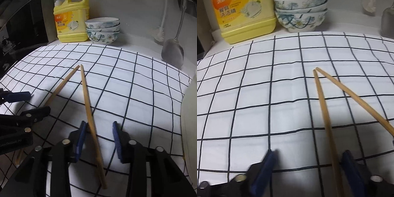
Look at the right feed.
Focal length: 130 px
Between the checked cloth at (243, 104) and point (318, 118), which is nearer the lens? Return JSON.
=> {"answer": "point (318, 118)"}
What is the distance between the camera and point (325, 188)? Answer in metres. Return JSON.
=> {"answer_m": 0.095}
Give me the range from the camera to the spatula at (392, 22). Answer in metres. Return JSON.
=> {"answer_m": 0.250}
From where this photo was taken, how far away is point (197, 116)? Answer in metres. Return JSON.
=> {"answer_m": 0.159}
